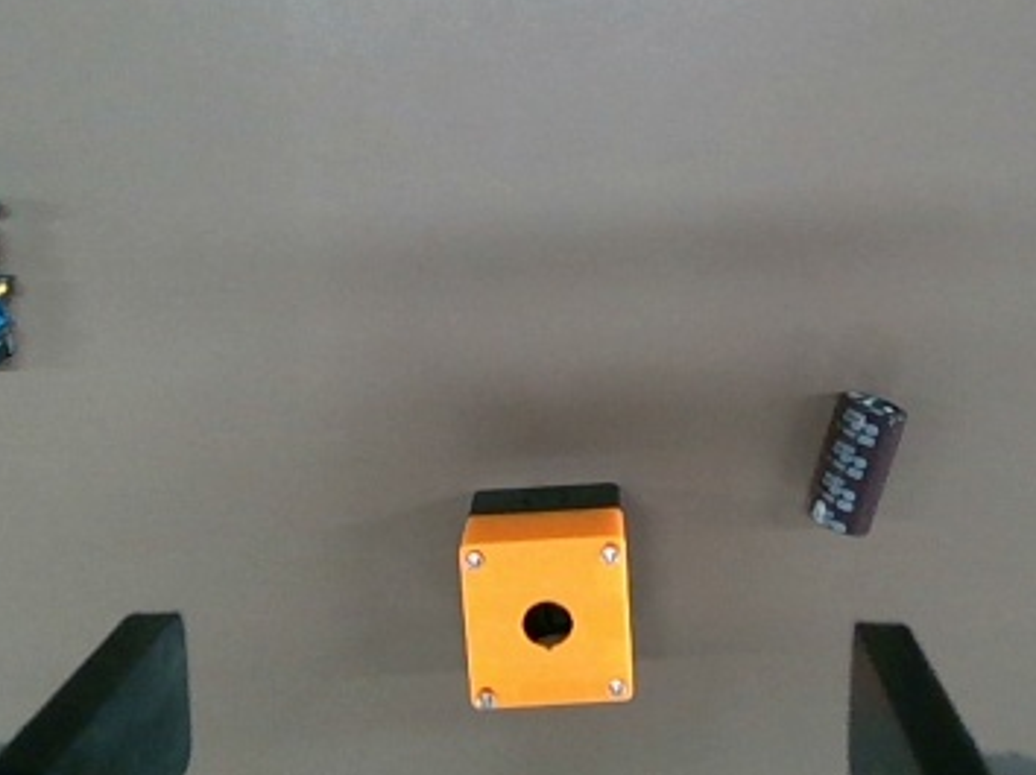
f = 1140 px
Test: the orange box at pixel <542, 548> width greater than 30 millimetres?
yes
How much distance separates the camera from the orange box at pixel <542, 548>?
The orange box at pixel <542, 548> sits 48.8 centimetres from the camera.
